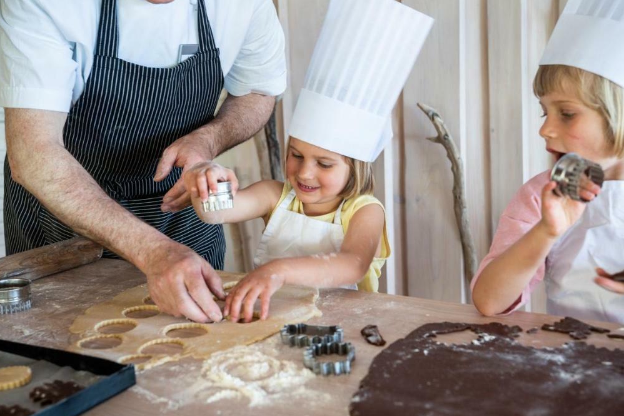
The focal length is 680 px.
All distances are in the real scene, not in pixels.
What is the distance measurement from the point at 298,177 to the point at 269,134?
91cm

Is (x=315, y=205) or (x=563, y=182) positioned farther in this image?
(x=315, y=205)

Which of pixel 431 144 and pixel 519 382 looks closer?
pixel 519 382

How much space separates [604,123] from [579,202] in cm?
32

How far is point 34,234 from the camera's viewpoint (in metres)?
2.07

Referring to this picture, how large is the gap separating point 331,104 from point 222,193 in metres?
0.50

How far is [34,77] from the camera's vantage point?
1579 mm

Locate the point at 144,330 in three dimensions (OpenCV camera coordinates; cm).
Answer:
(-34, 25, 136)

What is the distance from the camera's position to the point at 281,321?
4.47ft

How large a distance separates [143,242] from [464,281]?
4.86 ft

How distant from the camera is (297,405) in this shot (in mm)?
1004

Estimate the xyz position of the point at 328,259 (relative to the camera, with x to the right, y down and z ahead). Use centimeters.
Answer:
(4, 13, 167)

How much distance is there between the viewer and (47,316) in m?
1.47

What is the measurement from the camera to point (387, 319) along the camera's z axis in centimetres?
134

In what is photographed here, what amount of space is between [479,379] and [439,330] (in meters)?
0.23

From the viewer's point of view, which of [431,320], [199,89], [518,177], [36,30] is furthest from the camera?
[518,177]

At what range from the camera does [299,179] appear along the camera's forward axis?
1961 millimetres

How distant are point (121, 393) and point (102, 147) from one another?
1.00m

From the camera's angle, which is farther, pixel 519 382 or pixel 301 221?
pixel 301 221

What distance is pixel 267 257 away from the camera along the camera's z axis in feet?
6.69

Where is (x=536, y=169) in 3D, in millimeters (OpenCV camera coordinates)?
(832, -141, 2497)

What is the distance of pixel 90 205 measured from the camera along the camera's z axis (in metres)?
1.56

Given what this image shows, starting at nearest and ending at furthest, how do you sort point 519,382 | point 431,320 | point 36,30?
point 519,382
point 431,320
point 36,30
